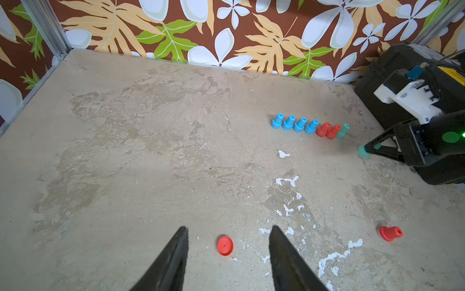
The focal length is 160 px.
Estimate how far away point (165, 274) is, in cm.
6.3
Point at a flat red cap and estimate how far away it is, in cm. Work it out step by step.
Location: (224, 246)
Edges: (219, 239), (232, 252)
Span in pixels = √((232 − 219)² + (252 − 239)²) = 18 px
Physical span ≈ 2.9 cm
Distance from the camera = focal length × physical span ÷ span in pixels = 160 × 2.9 ÷ 18 = 25.8 cm
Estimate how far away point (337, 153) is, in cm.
44.6
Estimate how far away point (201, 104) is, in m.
0.442
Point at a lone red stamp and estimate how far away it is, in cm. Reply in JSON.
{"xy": [389, 232], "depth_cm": 32.2}
